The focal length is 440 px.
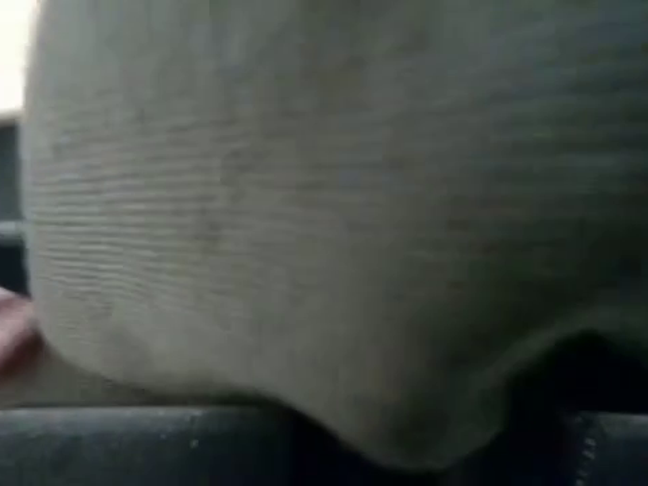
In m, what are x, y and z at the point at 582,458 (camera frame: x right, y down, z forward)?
(0.020, 0.017, 0.035)

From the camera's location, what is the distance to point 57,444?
0.034m

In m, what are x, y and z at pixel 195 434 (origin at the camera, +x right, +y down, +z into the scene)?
(-0.010, 0.015, 0.034)

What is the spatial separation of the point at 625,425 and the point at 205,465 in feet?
0.112

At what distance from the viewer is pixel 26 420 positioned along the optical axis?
0.034m

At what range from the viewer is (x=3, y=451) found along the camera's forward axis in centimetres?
3.4

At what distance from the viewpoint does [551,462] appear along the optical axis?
0.120 ft

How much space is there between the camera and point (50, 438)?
0.034 metres

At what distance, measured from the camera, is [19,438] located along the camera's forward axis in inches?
1.35

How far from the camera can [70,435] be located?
0.035 meters

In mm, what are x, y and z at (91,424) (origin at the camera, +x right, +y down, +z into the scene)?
(-20, 15, 35)

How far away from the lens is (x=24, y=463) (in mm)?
35

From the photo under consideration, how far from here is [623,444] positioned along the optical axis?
0.035 m
